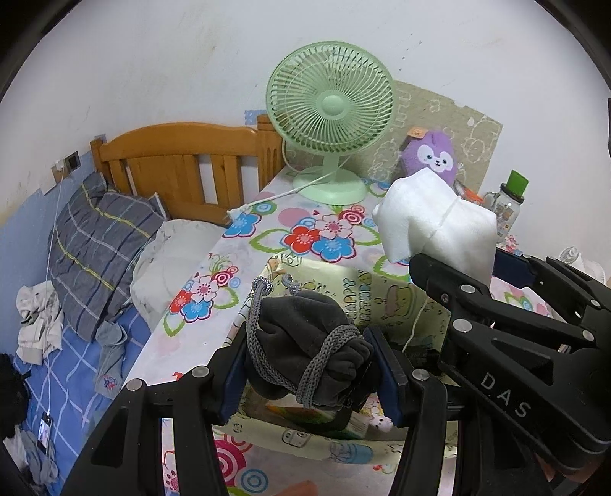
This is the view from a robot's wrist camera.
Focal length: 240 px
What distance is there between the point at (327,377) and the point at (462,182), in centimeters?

roughly 66.5 cm

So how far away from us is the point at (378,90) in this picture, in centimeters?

roughly 28.2 cm

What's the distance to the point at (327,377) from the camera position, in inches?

roughly 3.4 in

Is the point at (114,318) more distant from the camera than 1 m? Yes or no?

no

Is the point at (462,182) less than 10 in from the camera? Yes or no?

no

